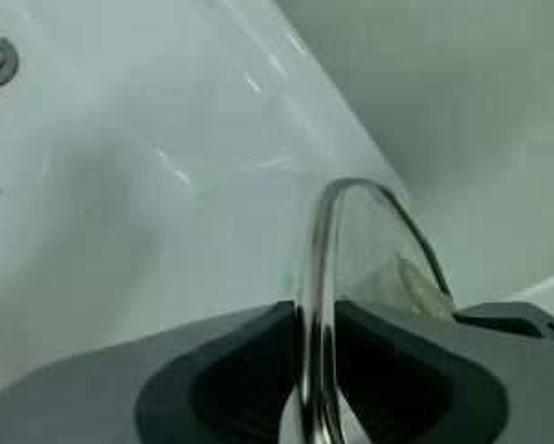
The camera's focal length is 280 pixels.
Query: How far does the spot at pixel (76, 4) sit from the spot at pixel (505, 136) in centimetres? No need to be exact. Digits only.
Result: 73
Query: The spot at pixel (76, 4) — depth in centimetres? No need to be exact. Digits only.
Result: 19
Query: Please determine whether the spot at pixel (505, 136) is closer to the camera than the spot at pixel (492, 197).
Result: yep
Query: Tell me which of the spot at pixel (369, 140) and the spot at pixel (110, 133) is more distant from the lens.
Result: spot at pixel (369, 140)
Query: How distant is the spot at pixel (110, 133) from the spot at pixel (476, 344) in centimetres? No need to be exact. Digits only.
Result: 31
Query: Is the spot at pixel (476, 344) less than 3 cm away from where the picture was taken?
Result: nope
Query: How far is the spot at pixel (193, 336) located from the spot at pixel (369, 140) in centimetres? No need to be exact. Digits only.
Result: 37
